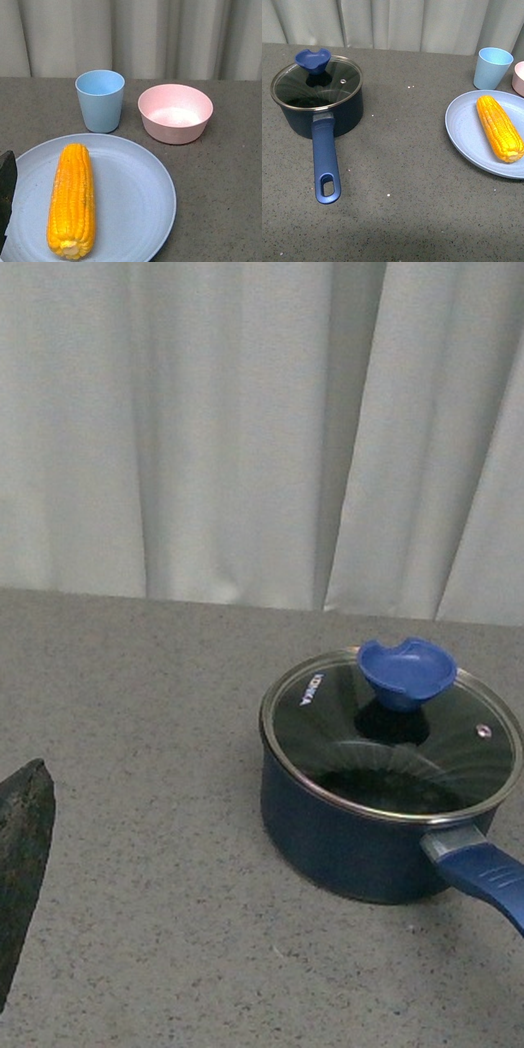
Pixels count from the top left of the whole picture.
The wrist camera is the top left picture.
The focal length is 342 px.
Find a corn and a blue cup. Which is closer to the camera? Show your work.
Corn: at (71, 198), depth ≈ 37.6 cm
Blue cup: at (100, 99), depth ≈ 50.7 cm
Comparison: 37.6 < 50.7
Closer to the camera: corn
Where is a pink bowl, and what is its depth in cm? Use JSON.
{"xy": [175, 114], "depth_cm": 59.0}
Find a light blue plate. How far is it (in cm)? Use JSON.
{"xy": [139, 211], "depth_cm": 41.5}
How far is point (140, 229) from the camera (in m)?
0.392
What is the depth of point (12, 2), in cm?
63.5
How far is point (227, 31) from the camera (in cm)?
69.1
